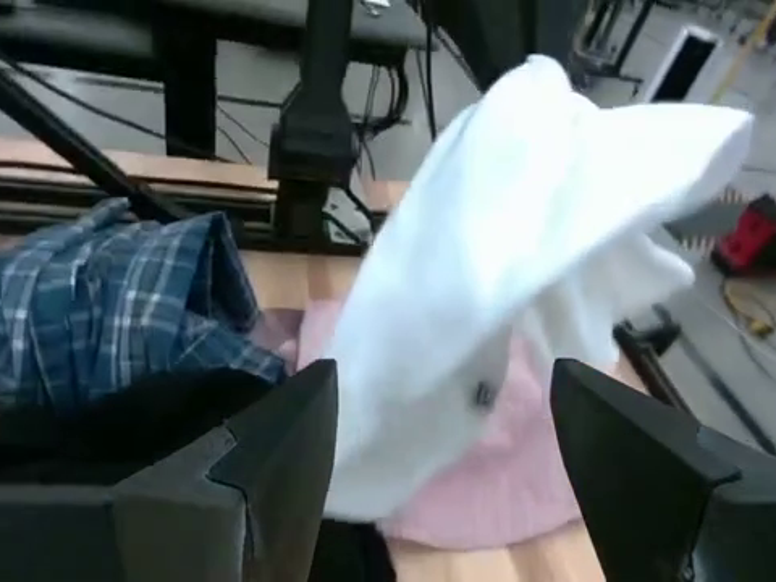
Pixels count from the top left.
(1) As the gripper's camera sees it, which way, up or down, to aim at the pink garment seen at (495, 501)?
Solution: Down.
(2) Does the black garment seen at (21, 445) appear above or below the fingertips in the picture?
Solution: Below.
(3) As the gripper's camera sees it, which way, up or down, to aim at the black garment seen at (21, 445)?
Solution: Down.
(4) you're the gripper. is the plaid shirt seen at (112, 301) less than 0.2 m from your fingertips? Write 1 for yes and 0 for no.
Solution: 0
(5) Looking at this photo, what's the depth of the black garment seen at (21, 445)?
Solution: 0.275 m.
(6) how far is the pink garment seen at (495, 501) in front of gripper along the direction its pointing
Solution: 0.244 m.
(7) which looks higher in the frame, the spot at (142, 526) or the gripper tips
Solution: The gripper tips.
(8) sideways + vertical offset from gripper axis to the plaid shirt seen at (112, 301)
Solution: Left by 0.199 m / down by 0.071 m.
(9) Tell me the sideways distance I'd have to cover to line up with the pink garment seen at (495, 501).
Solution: Right by 0.072 m.
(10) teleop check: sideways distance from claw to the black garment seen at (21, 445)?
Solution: Left by 0.207 m.
